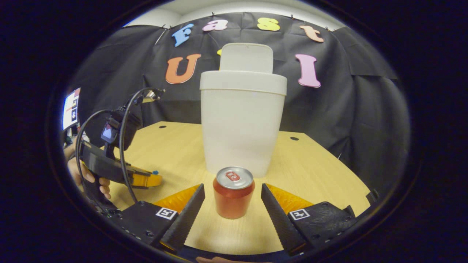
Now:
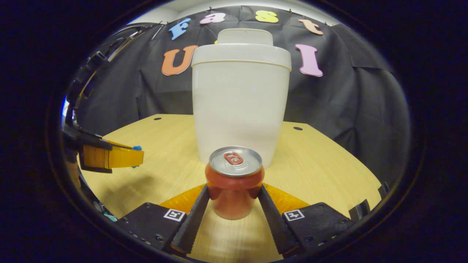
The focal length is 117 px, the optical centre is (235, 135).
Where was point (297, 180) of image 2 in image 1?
[288, 187]
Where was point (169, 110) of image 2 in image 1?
[173, 118]
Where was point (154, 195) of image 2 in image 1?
hidden
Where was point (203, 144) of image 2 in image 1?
[209, 156]
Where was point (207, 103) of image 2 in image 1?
[213, 125]
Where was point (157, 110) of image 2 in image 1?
[160, 117]
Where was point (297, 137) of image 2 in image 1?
[293, 147]
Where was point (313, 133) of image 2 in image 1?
[309, 144]
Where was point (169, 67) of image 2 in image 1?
[173, 75]
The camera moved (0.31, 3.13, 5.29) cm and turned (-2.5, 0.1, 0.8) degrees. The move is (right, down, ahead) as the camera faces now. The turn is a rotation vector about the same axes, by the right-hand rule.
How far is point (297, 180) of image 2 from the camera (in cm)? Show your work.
Match in image 1: (288, 187)
Lens distortion: too large to triangulate
Estimated depth ≈ 22.8 cm
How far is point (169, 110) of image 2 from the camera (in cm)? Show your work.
Match in image 1: (173, 118)
Lens distortion: too large to triangulate
Estimated depth ≈ 77.7 cm
